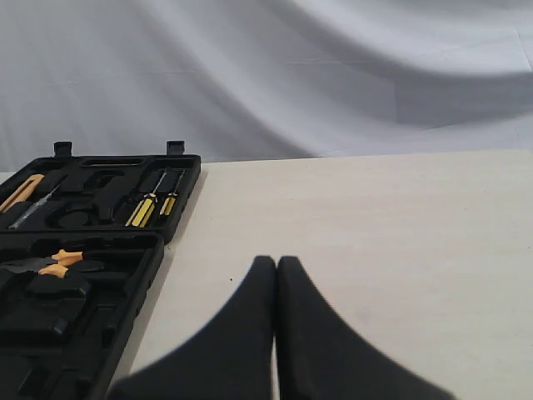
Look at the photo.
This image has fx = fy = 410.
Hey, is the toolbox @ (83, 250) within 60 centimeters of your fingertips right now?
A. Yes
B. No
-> A. Yes
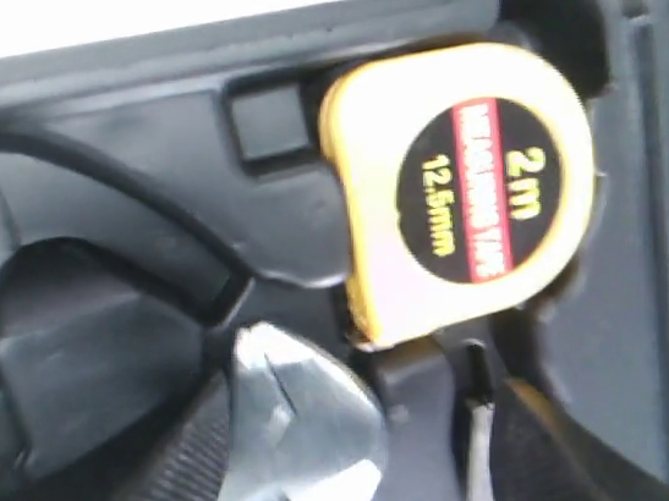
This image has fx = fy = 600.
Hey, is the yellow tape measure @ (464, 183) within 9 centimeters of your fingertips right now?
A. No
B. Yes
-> B. Yes
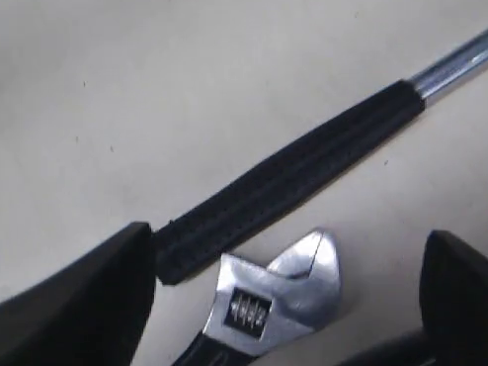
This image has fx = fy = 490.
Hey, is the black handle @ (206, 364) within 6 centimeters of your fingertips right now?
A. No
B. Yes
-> A. No
